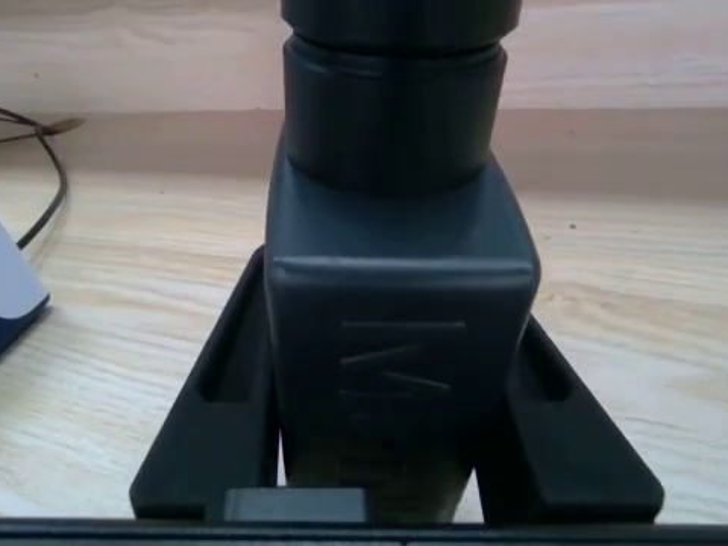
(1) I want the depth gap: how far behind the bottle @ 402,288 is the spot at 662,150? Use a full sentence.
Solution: How much farther the spot at 662,150 is than the bottle @ 402,288 from the camera: 23.8 cm.
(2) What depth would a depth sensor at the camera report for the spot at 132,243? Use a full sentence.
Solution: The spot at 132,243 lies at roughly 29.4 cm from the camera.
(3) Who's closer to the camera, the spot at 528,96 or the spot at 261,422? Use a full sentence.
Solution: When the spot at 528,96 and the spot at 261,422 are compared by distance to the camera, the closer is the spot at 261,422.
